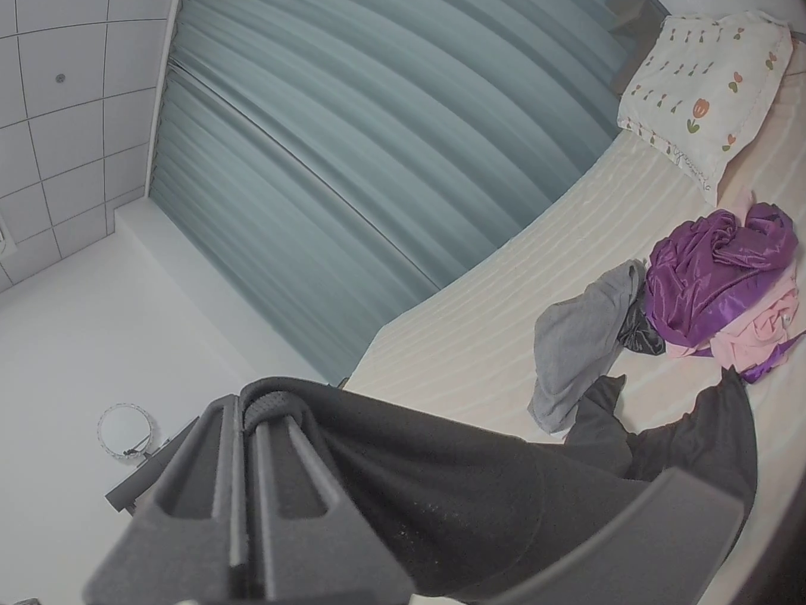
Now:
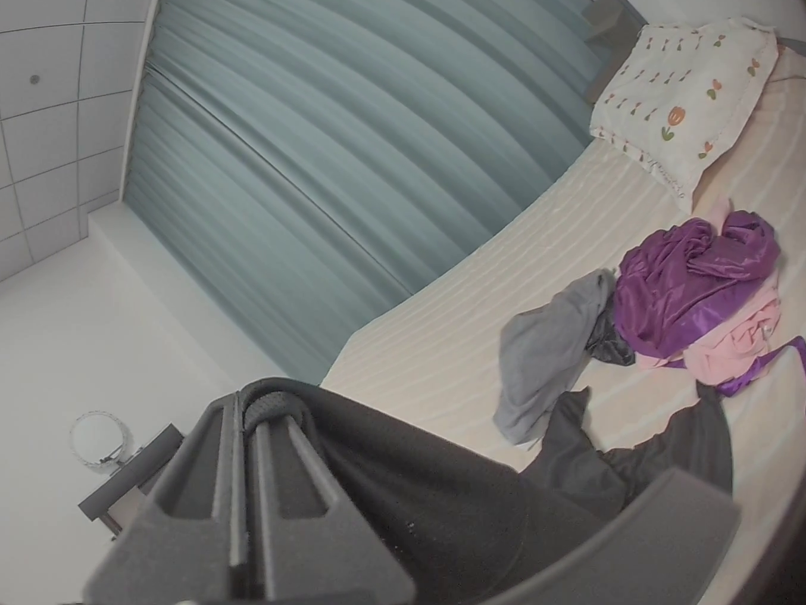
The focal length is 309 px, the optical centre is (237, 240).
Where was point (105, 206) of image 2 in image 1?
[131, 202]
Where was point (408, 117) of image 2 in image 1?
[435, 108]
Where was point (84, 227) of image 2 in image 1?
[111, 223]
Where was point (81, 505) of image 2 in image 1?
[108, 496]
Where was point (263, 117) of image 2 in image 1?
[289, 111]
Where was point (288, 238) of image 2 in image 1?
[315, 232]
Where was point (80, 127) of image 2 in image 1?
[105, 125]
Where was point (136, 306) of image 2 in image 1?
[162, 300]
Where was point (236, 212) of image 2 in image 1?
[263, 206]
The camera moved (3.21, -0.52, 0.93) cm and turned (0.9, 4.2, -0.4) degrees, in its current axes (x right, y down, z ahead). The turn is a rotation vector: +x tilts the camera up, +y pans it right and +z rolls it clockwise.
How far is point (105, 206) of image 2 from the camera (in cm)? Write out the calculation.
Match in image 1: (131, 202)
Lens distortion: small
Without the rotation = (131, 202) rotated by (-0.9, -4.2, 0.4) degrees = (105, 205)
Parallax in y = 205 − 206 = -1 px, too small to triangulate
Depth by eye ≈ 328.3 cm
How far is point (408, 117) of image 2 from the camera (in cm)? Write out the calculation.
Match in image 1: (435, 108)
Lens distortion: too large to triangulate
Depth by eye ≈ 130.2 cm
